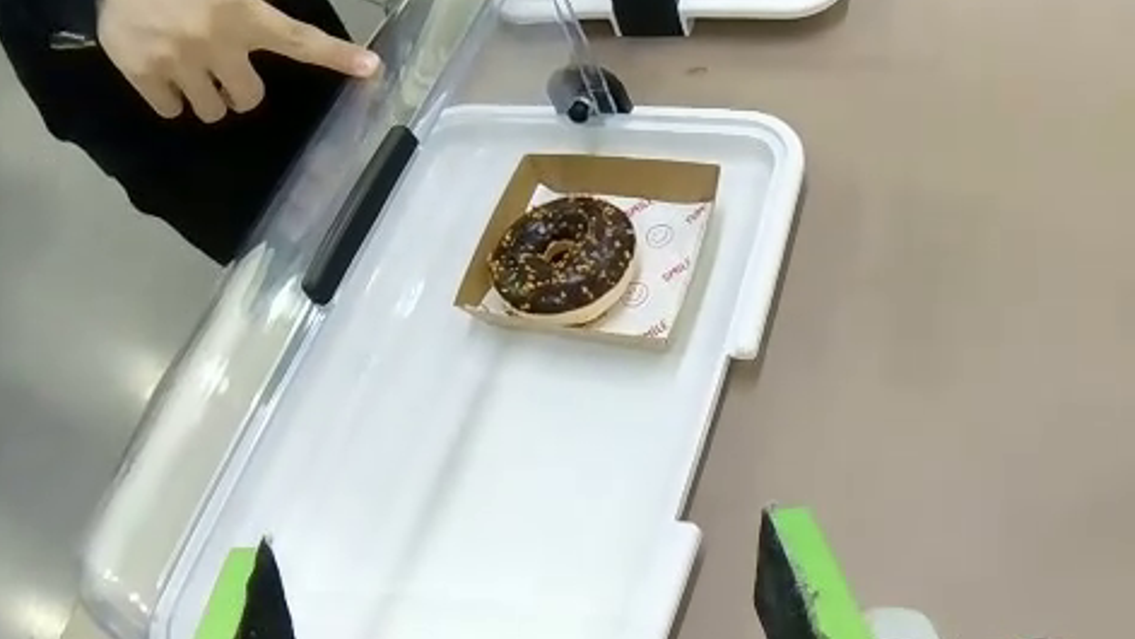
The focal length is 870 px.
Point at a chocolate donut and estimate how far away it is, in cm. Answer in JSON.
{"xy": [560, 266], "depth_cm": 52.1}
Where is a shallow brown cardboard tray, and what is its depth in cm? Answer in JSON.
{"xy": [673, 182], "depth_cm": 55.6}
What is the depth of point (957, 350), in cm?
44.2
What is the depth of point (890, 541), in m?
0.40
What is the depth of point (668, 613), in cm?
39.8
